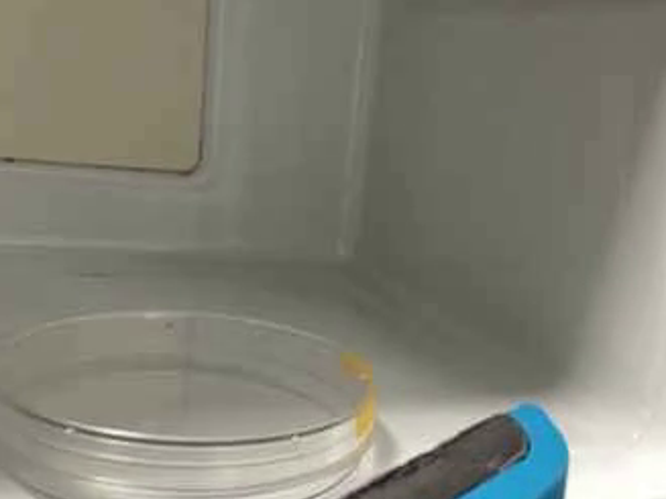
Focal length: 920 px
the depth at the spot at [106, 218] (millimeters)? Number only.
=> 436
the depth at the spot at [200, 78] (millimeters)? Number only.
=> 433
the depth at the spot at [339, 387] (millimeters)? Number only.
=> 250
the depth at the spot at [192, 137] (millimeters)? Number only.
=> 438
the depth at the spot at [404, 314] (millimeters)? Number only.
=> 374
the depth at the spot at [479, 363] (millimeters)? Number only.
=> 316
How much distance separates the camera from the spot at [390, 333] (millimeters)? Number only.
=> 346
